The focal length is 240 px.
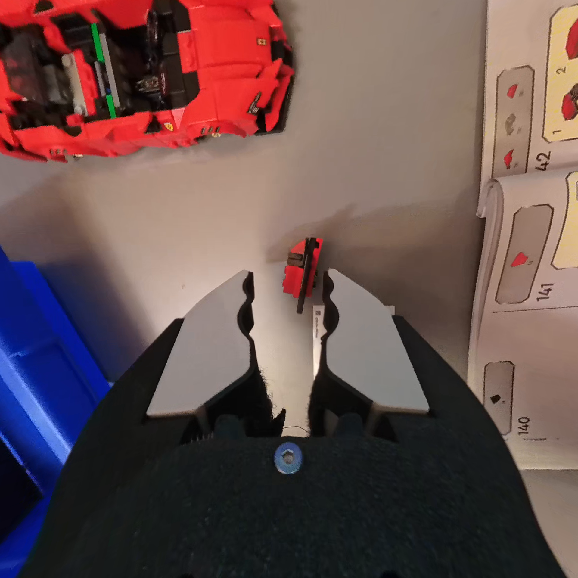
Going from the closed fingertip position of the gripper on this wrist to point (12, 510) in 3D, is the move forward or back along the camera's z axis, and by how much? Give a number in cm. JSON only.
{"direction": "forward", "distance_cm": 6.0}

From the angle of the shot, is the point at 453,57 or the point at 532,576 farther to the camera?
the point at 453,57

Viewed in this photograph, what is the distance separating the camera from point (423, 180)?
0.140 metres

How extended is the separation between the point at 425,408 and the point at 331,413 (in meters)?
0.133

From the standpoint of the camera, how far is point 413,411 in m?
0.062

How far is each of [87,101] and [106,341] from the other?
0.513 feet

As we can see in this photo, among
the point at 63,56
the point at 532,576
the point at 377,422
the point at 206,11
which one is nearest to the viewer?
the point at 532,576

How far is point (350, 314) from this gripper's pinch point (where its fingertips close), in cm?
5.9

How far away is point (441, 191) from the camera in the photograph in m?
0.140

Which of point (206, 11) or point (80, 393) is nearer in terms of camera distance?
point (206, 11)

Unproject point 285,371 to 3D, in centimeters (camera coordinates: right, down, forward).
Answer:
(-0.3, 6.1, 17.8)

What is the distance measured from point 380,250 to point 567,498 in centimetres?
22.8

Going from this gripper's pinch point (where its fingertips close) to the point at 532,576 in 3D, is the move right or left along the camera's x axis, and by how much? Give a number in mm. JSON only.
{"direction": "right", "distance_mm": 39}

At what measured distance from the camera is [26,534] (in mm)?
193

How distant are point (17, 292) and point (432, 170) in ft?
0.815

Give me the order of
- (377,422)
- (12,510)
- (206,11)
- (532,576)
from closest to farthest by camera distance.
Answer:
(532,576)
(377,422)
(206,11)
(12,510)

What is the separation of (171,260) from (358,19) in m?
0.173

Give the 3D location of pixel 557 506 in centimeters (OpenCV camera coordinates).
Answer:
(19.7, 15.9, 17.7)

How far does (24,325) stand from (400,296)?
223 millimetres

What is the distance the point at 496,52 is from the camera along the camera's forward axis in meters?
0.122

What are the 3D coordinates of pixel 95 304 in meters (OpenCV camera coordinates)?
(-0.145, 0.012, 0.181)

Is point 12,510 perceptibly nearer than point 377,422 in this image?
No

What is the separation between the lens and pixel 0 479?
205mm

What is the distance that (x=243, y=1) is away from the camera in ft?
0.368

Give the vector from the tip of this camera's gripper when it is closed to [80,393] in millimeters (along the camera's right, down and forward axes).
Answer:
(-130, 74, 8)

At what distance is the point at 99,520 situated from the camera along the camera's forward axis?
4.2cm

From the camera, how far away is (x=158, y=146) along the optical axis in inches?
5.68
